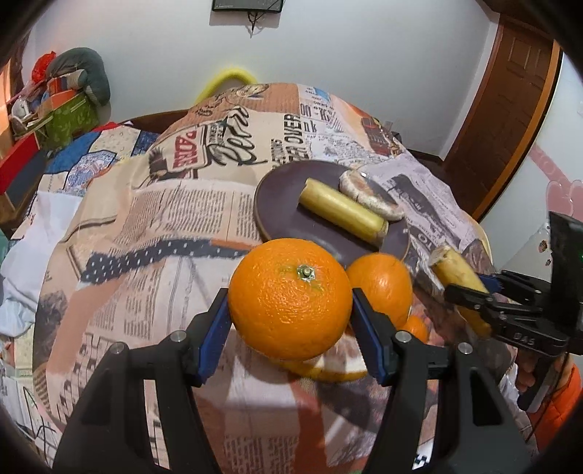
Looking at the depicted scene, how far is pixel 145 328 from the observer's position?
0.140 m

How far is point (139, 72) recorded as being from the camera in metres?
0.868

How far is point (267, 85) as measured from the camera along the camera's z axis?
21.87 inches

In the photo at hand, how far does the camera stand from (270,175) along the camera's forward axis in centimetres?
27.6

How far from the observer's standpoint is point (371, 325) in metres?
0.083

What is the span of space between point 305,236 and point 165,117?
2.726ft

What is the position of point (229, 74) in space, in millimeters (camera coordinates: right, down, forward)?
(-388, -986, 1083)

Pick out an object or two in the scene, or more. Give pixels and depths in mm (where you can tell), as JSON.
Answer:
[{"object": "wooden door", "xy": [510, 109]}, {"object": "newspaper-print cloth", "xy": [164, 204], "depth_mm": 227}]

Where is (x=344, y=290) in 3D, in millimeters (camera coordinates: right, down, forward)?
(24, 25, 99)

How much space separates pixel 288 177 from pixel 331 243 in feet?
0.351

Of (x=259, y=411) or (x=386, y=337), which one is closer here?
(x=386, y=337)

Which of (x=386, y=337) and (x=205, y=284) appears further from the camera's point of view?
(x=205, y=284)

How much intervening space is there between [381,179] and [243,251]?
0.262 metres

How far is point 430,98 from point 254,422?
7.336 feet

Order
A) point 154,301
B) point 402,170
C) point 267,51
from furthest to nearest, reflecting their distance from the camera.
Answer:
point 267,51, point 402,170, point 154,301

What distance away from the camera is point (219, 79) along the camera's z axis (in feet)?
3.572

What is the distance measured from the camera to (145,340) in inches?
5.31

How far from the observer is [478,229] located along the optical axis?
370 mm
